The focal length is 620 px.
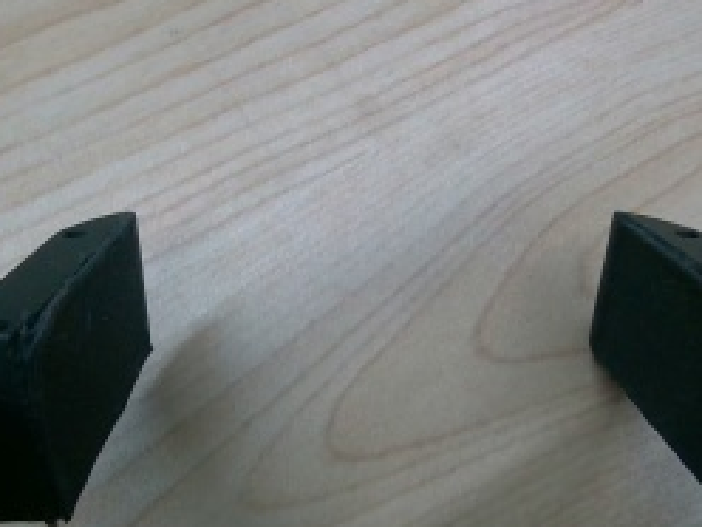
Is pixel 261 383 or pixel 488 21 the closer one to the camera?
pixel 261 383

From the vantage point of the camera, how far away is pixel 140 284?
96mm

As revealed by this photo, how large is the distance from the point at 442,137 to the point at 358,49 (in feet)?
0.094

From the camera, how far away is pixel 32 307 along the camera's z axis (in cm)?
6.8

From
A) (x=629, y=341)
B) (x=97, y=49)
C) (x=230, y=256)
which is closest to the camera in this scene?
(x=629, y=341)

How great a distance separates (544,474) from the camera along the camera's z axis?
0.100 m

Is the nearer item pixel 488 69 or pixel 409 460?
pixel 409 460

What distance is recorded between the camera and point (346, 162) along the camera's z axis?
0.405 ft

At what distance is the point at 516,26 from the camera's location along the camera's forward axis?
0.444 feet

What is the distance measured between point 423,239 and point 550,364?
32mm

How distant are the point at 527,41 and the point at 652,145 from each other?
0.113ft

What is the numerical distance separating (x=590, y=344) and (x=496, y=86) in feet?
0.185

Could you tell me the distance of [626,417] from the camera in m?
0.103

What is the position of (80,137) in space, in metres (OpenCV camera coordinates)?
(-0.057, -0.027, 0.129)

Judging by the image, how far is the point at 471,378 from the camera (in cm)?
10.6

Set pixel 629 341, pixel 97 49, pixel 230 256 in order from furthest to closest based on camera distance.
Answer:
1. pixel 97 49
2. pixel 230 256
3. pixel 629 341

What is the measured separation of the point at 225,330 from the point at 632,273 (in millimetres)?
68

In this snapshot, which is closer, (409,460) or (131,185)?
(409,460)

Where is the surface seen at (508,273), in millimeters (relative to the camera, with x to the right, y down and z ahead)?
(29, 2, 113)

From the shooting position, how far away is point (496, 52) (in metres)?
0.133

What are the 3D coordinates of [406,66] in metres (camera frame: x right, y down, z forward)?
(0.012, -0.042, 0.132)

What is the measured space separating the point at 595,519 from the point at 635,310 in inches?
1.37

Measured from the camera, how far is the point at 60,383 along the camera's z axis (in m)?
0.071
